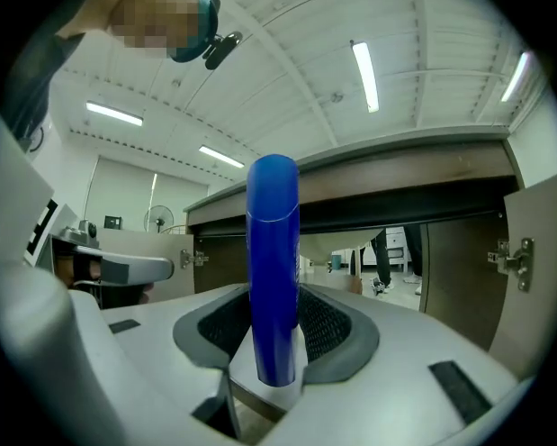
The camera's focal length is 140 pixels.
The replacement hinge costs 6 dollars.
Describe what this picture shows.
A gripper holds a blue cylindrical bottle in front of an open cabinet, in a room with a white ceiling and bright strip lights.

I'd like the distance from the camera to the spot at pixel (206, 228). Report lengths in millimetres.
Approx. 346 mm.

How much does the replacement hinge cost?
The replacement hinge costs 6 dollars.

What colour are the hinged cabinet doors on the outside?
White or light grey

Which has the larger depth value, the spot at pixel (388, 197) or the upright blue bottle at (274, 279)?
The spot at pixel (388, 197).

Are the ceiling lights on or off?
The ceiling lights are on.

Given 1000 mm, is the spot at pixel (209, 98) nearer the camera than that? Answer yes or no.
No.

